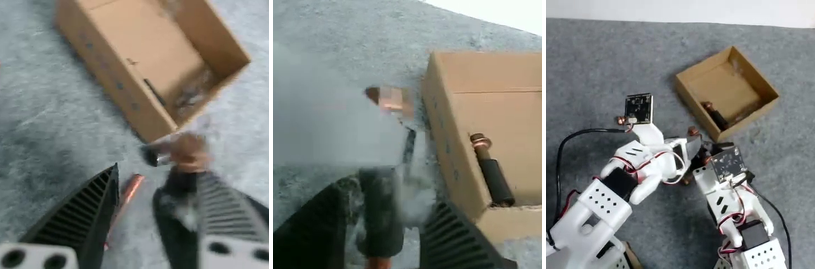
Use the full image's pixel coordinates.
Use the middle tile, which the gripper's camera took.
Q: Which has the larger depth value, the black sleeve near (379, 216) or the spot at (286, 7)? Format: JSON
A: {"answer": "spot at (286, 7)"}
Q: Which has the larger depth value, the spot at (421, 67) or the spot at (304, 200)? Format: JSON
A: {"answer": "spot at (421, 67)"}
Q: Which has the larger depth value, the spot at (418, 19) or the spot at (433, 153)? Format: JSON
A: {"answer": "spot at (418, 19)"}
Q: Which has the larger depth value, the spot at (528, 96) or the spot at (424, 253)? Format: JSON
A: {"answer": "spot at (528, 96)"}
